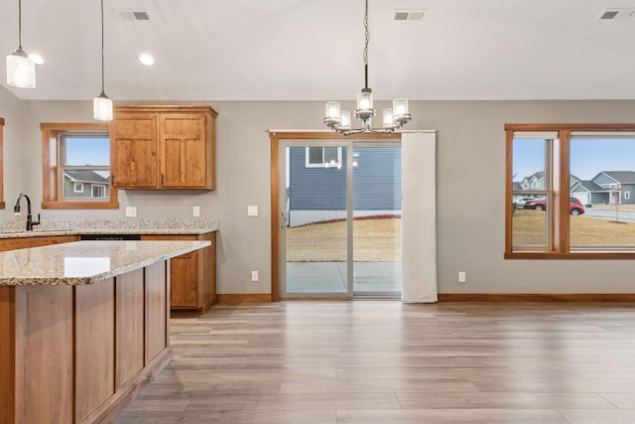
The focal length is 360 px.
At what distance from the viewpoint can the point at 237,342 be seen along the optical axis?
10.1 feet

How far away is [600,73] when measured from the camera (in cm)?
405

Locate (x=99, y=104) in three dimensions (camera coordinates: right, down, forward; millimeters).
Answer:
(-1401, -689, 2318)

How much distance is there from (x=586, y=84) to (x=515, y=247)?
6.81 feet

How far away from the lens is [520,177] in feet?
15.2

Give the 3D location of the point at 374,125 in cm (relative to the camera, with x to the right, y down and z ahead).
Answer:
(71, -108, 450)

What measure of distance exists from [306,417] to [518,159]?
13.6ft

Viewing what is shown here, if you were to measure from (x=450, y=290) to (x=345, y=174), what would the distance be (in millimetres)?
1948

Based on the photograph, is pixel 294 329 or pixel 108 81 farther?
pixel 108 81

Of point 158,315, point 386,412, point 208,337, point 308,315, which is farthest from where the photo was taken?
point 308,315

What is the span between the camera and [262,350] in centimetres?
291

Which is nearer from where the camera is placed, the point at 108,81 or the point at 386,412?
the point at 386,412

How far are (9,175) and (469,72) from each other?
5472mm

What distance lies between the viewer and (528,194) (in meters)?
4.61

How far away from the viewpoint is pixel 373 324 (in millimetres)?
3564

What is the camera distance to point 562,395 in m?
2.20

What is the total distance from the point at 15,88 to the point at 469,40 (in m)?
5.18

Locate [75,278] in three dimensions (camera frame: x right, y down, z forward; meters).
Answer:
(-0.86, 0.24, 1.28)

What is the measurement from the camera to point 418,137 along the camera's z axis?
4.40 meters

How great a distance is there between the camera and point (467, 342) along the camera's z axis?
308 centimetres

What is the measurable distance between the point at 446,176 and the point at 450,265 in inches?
43.7

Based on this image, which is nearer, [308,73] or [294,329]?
[294,329]

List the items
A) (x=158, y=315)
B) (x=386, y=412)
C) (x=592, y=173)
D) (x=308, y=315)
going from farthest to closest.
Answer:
(x=592, y=173) → (x=308, y=315) → (x=158, y=315) → (x=386, y=412)
